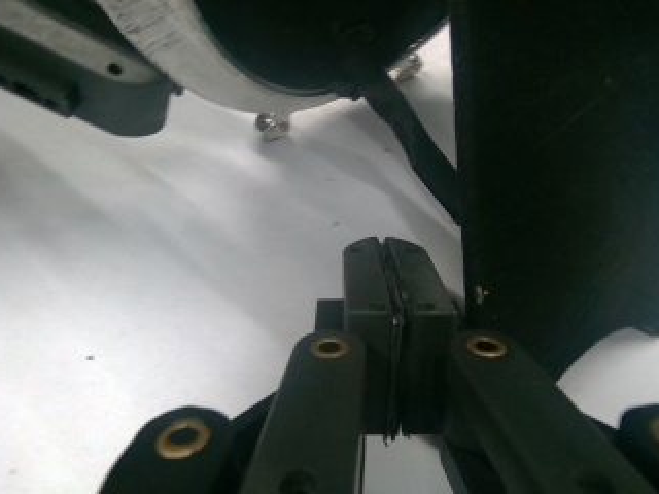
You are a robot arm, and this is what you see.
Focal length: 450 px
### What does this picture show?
A dark robotic gripper with brass-coloured rings at its joints points over a white surface, with black objects and a curved metallic part nearby.

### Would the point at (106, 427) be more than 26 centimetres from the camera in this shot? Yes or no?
No.

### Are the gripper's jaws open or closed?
The gripper's jaws are closed, or very nearly so.

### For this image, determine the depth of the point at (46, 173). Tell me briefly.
In this image, the depth of the point at (46, 173) is roughly 15.9 centimetres.

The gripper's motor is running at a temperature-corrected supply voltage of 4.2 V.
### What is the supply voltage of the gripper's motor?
4.2 V

